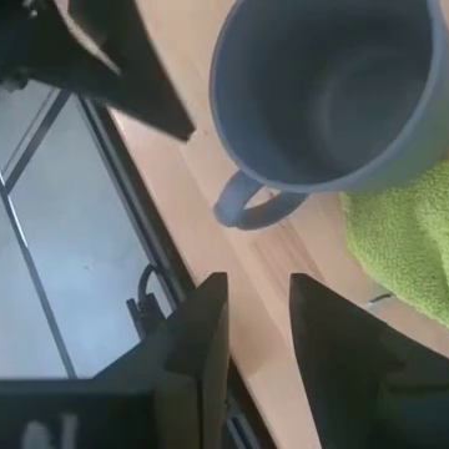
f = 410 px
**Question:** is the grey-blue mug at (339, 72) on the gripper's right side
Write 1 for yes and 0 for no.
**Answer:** 1

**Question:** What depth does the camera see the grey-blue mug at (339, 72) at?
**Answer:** 8.7 inches

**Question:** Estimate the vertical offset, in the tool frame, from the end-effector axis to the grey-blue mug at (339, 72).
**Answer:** 2.2 inches up

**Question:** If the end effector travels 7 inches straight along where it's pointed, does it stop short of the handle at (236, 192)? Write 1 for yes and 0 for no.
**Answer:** 0

